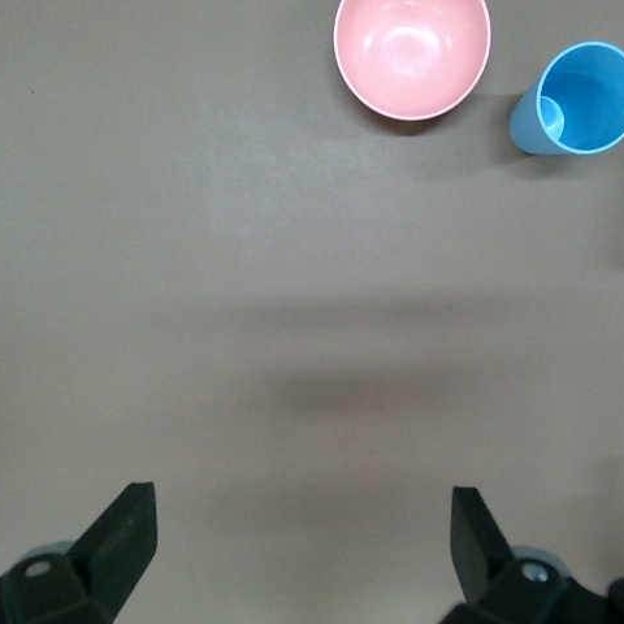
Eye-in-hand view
If the gripper moves 80 cm in the direction it points, is it still short of the bowl at pixel x=411, y=57, or not?
[A] Yes
[B] No
[B]
Please give the horizontal and the vertical move that line up the jaws with the bowl at pixel x=411, y=57.
[A] left 8 cm, up 26 cm
[B] right 8 cm, down 26 cm
[C] right 8 cm, up 26 cm
[D] left 8 cm, down 26 cm
[C]
